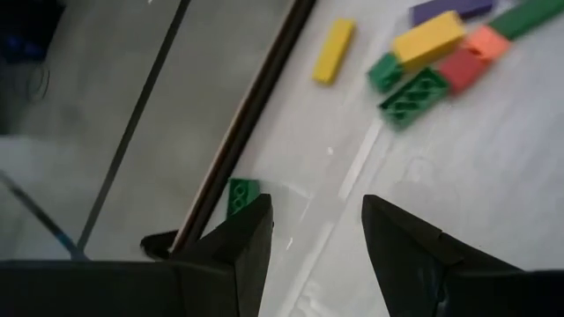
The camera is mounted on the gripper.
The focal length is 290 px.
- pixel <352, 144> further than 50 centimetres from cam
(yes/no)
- no
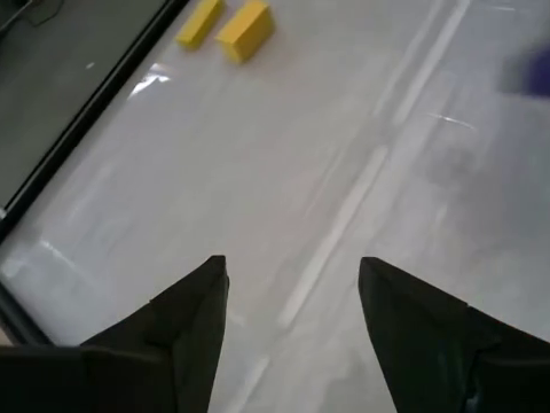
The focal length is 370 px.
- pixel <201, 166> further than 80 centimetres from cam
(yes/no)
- no
